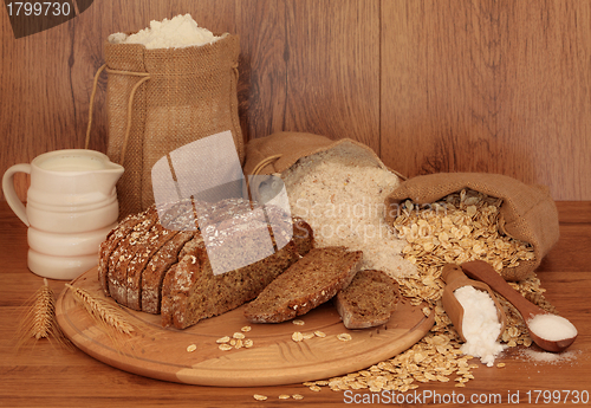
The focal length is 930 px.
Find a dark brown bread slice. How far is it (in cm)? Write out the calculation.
Location: (215, 290)
Opposite edges: (162, 303), (298, 258)
Span in pixels = sqrt((298 - 162)**2 + (303 - 258)**2) = 143 px
True span ~ 11.3 cm
Depth = focal length * true span / span in pixels = 930 * 11.3 / 143 = 73.5 cm
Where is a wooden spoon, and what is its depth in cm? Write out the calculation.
Location: (515, 300)
Opposite edges: (469, 261), (564, 349)
Span in pixels = sqrt((564 - 469)**2 + (349 - 261)**2) = 129 px
True span ~ 10.4 cm
Depth = focal length * true span / span in pixels = 930 * 10.4 / 129 = 75.0 cm
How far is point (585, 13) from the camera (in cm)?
95.9
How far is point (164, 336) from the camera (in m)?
0.704
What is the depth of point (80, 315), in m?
0.734
